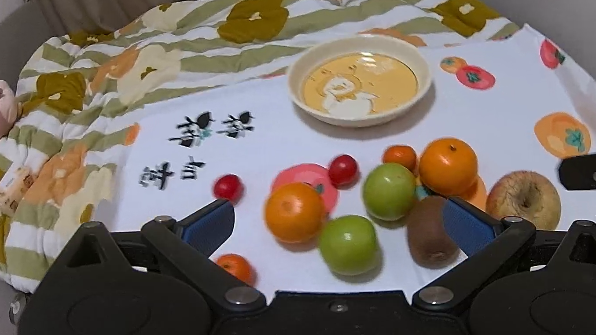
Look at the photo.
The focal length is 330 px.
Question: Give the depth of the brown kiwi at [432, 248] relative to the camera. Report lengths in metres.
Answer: Roughly 0.253 metres.

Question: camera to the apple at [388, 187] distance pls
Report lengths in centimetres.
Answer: Roughly 28.7 centimetres.

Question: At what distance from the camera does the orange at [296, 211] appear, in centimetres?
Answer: Roughly 28.4 centimetres.

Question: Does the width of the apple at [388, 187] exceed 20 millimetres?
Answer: Yes.

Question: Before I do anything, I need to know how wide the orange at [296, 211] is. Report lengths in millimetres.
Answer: Roughly 56 millimetres.

